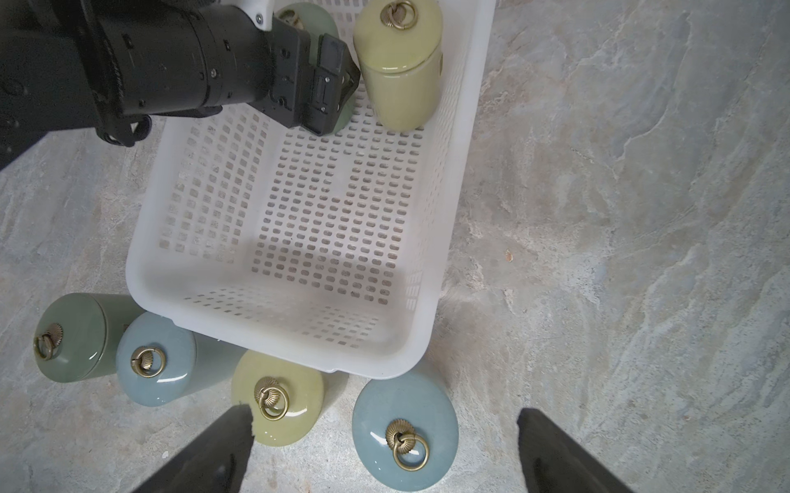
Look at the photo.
1. Forward distance along the approach axis, fingertips to the blue canister at pixel (404,422)?
2.6 inches in the pointing direction.
2. how much left or right till im lined up with the green canister at pixel (83,322)
Estimate: 11.3 inches to the left.
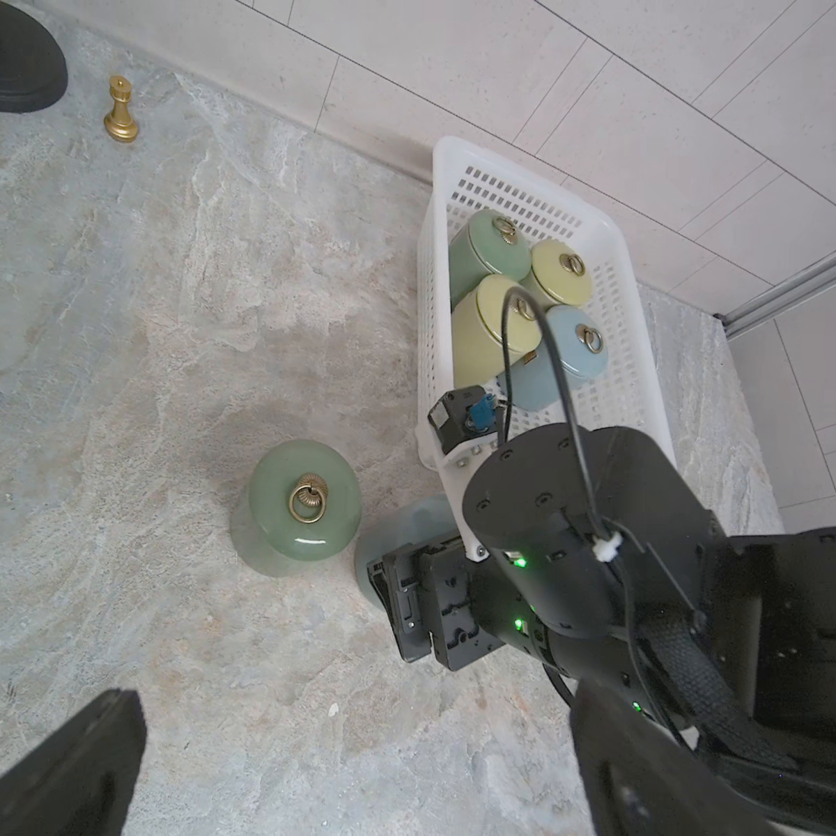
3. Forward distance along the approach axis, fingertips to the green canister at pixel (297,512)?
7.0 inches in the pointing direction.
4. how much left or right till im lined up with the green canister at pixel (297,512)
Estimate: 1.6 inches to the left.
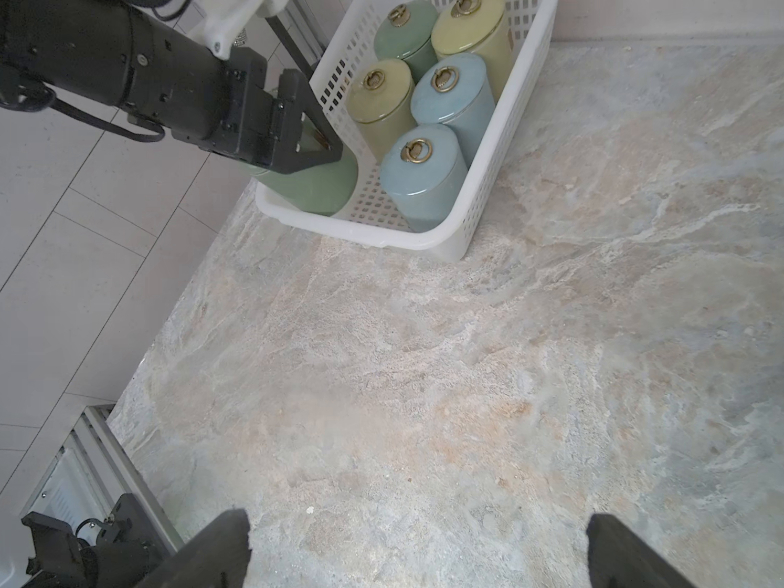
5. Forward distance along the approach axis, fingertips to the blue canister at pixel (422,164)?
11.6 inches in the pointing direction.
6. how much left or right till im lined up with the blue canister at pixel (422,164)
Estimate: 0.1 inches to the right.
